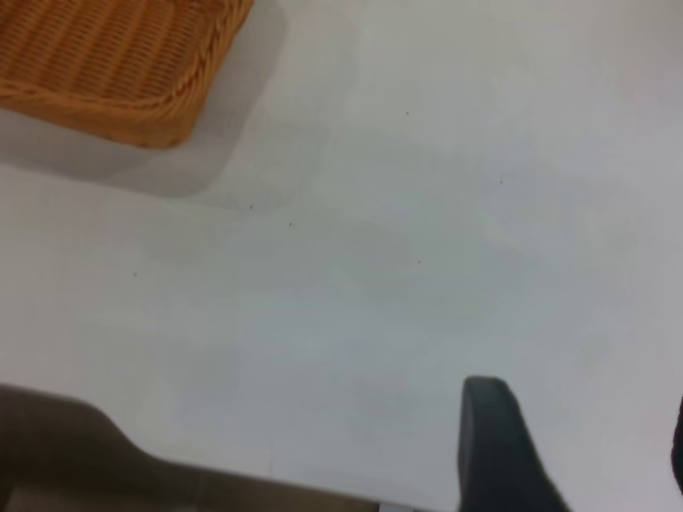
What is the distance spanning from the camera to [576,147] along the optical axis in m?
0.502

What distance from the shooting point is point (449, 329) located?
0.436 m

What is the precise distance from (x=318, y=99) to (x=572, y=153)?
19.9cm

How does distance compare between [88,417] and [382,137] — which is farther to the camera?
[382,137]

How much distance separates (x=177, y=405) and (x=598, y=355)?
0.907 ft

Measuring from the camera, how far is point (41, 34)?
480 mm

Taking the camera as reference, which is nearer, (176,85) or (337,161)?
(176,85)

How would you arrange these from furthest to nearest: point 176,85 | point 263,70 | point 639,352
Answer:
1. point 263,70
2. point 639,352
3. point 176,85

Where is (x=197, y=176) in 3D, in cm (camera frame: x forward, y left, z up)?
(46.5, 9.8, 6.1)

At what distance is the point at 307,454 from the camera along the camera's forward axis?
397mm

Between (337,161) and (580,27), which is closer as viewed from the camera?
(337,161)

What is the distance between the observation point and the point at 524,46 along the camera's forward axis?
0.537 meters

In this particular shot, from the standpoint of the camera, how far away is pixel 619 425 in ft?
1.380

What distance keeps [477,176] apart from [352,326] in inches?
6.01

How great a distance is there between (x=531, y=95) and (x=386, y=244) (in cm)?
18.0

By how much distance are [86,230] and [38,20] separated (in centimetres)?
17.1

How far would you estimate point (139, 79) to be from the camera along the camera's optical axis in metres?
0.476

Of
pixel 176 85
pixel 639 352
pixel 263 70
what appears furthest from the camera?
pixel 263 70

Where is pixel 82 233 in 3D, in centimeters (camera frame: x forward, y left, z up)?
(44.1, 17.1, 1.9)

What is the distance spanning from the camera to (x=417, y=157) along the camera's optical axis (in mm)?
487

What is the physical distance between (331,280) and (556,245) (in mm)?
165

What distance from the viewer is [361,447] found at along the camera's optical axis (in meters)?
0.402

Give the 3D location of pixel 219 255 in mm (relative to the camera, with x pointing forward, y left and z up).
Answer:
(443, 79, 4)
